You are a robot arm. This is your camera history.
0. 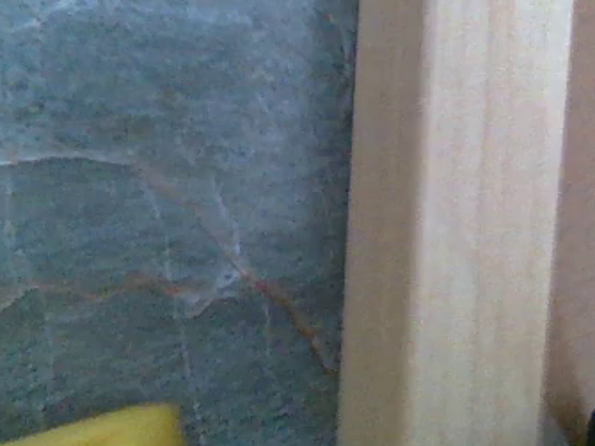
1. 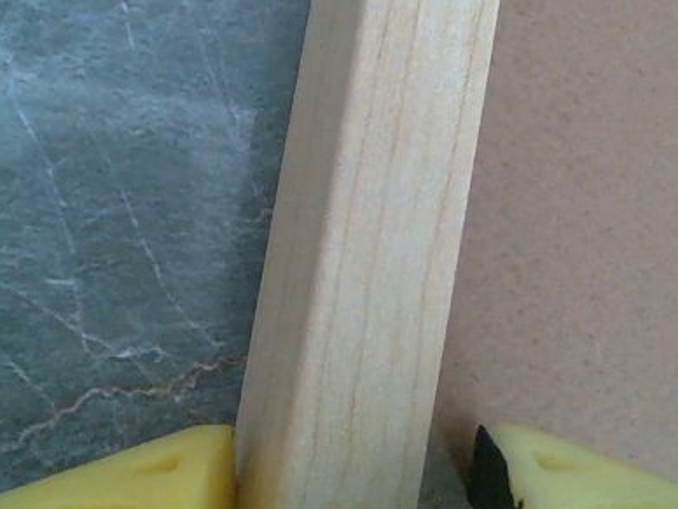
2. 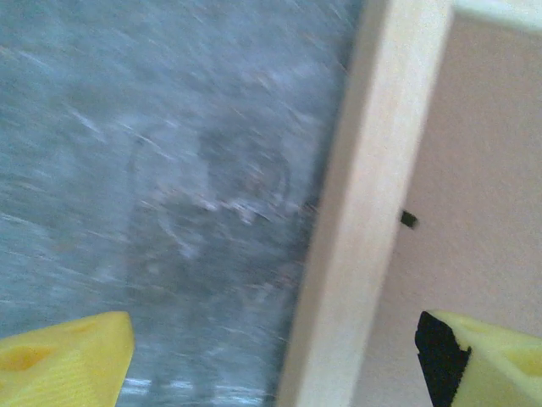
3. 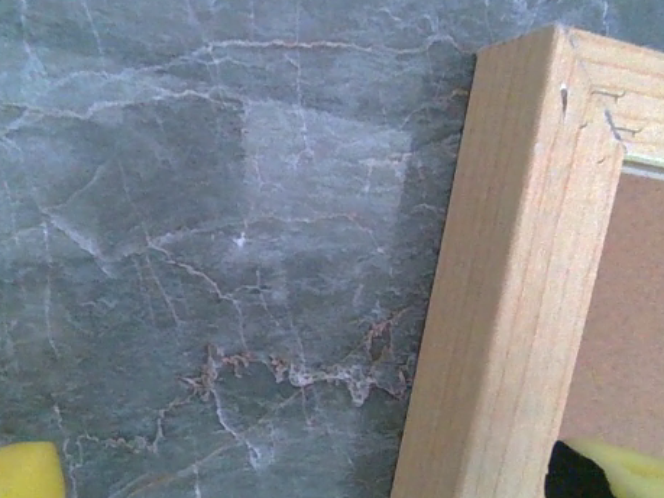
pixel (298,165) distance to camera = 4.3 in.
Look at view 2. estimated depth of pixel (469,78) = 4.7 in.
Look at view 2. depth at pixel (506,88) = 4.8 in.
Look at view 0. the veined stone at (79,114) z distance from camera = 3.5 in.
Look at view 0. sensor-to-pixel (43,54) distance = 3.5 in.
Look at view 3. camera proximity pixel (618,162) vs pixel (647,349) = Pixel (618,162).
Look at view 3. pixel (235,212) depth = 4.3 in.
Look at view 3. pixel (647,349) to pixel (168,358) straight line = 4.4 in.
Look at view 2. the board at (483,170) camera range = 5.0 in.
